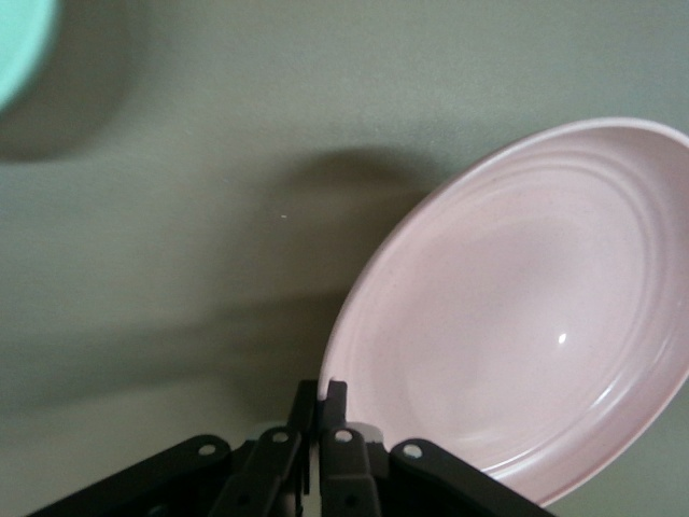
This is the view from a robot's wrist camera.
nearest to cam (point (493, 50)|point (511, 269)): point (511, 269)
nearest to cam (point (624, 50)|point (195, 247)): point (195, 247)
direct distance point (493, 50)–point (624, 50): 9.2 centimeters
point (262, 316) depth: 22.2 centimeters
